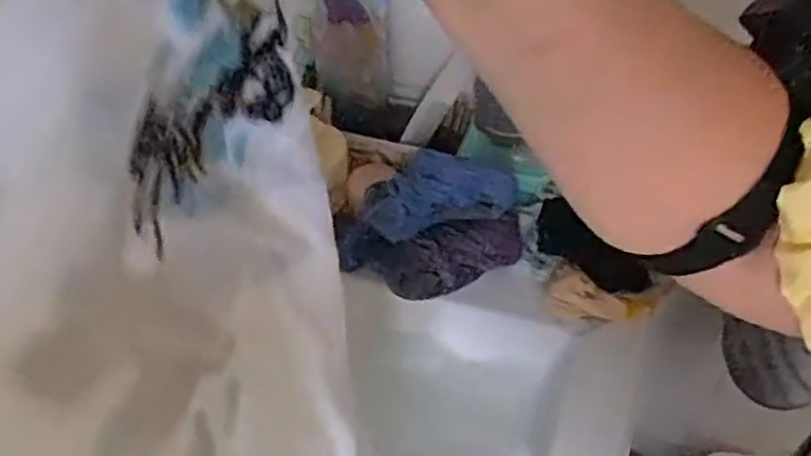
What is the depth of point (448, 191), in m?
0.663
